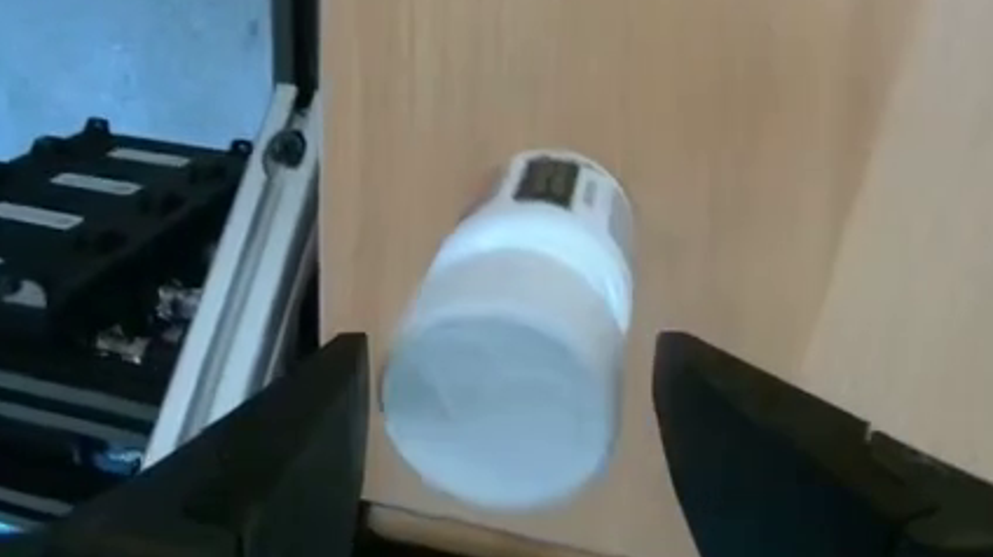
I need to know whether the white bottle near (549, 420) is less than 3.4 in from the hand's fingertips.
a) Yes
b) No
a
